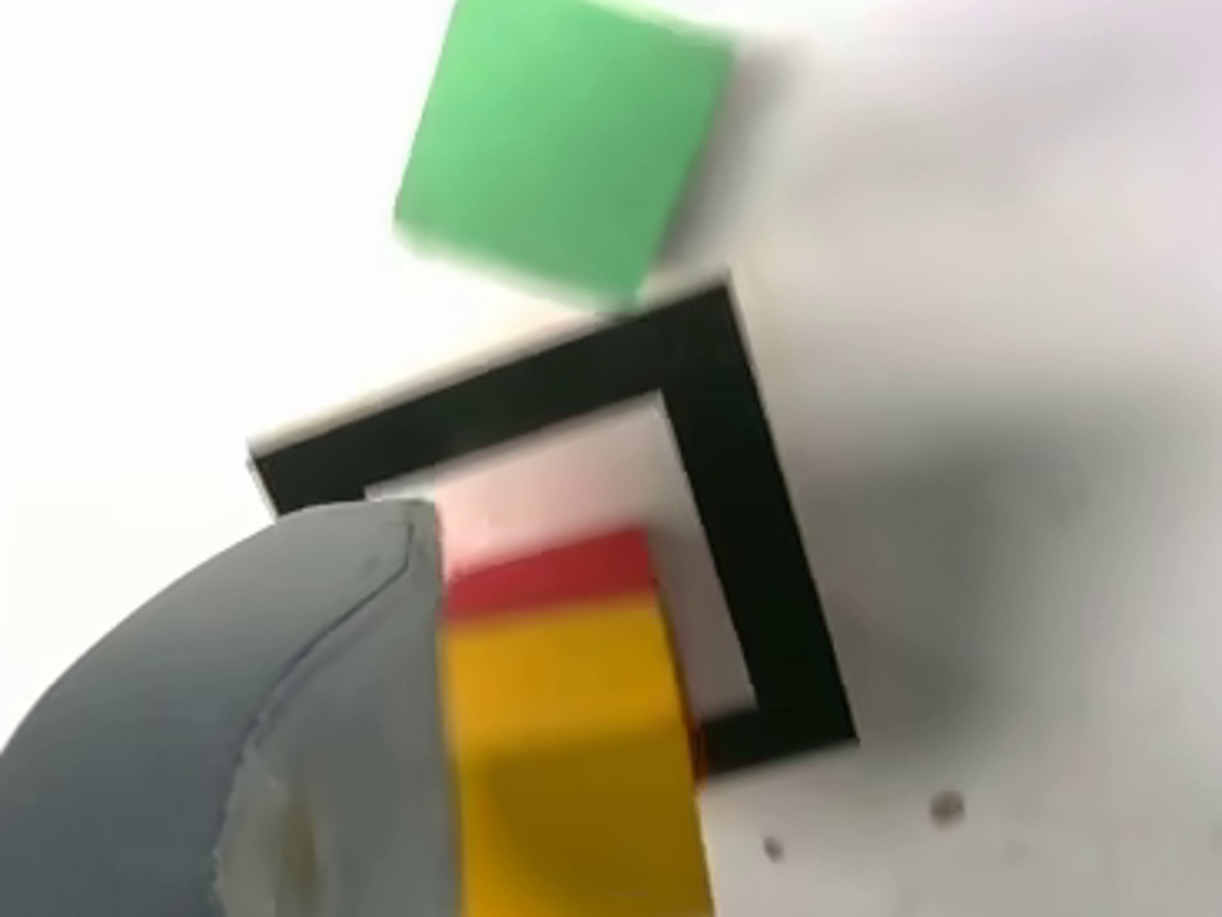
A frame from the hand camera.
Q1. Quick check: the green cube at pixel (559, 127) wider than 6 cm?
A1. No

Q2. Let me know the depth of the red cube at pixel (546, 573). Use a full sentence.
A2. The distance between the lens and the red cube at pixel (546, 573) is 25 cm.

Q3. I'd like to know the distance between the green cube at pixel (559, 127) and the yellow cube at pixel (579, 765). Use a full sentence.
A3. The 3D distance between the green cube at pixel (559, 127) and the yellow cube at pixel (579, 765) comes to 9 cm.

